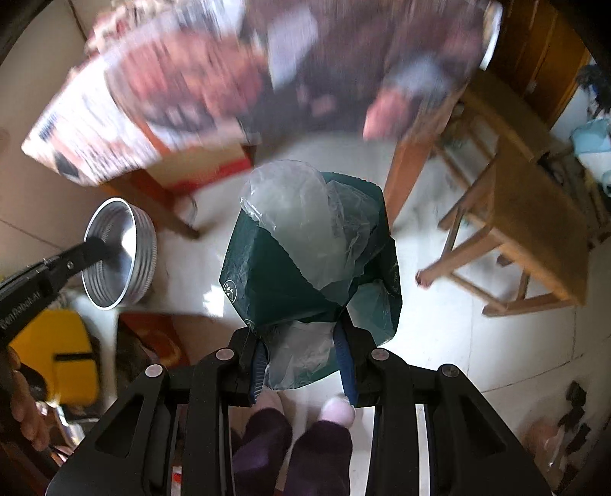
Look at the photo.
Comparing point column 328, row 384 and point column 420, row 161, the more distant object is point column 328, row 384.
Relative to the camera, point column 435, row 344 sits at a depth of 60.7cm.
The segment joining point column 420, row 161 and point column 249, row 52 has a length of 28.3cm.
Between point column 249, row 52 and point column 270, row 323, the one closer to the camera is point column 270, row 323.
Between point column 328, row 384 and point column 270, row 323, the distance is 66.6cm.
